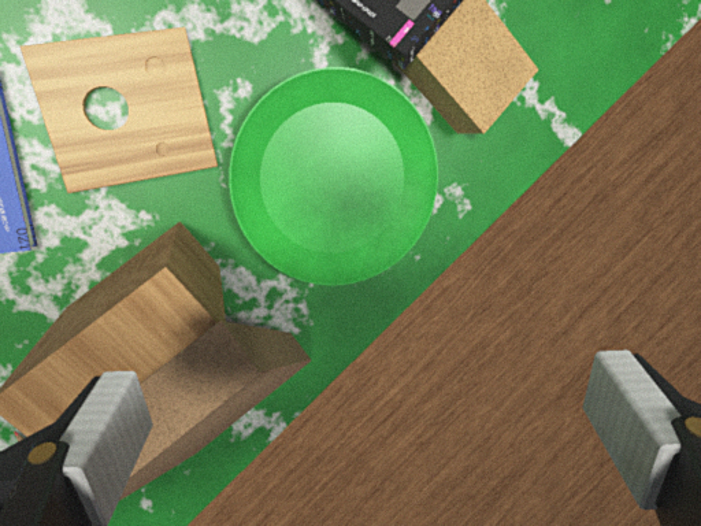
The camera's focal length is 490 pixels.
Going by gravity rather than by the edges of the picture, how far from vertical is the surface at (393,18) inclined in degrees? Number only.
63
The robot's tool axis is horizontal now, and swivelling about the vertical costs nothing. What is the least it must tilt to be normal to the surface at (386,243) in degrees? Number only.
59
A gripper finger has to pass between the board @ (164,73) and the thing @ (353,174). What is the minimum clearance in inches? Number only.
0.5
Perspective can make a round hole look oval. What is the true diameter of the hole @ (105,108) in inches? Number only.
1.1
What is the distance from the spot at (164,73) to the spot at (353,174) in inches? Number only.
6.1
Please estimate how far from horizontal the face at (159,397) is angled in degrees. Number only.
30
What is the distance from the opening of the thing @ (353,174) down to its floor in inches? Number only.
0.6
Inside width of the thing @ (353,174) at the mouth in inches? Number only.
6.5
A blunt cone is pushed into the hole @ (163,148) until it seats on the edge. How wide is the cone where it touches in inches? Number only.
0.4
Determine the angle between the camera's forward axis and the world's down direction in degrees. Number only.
21
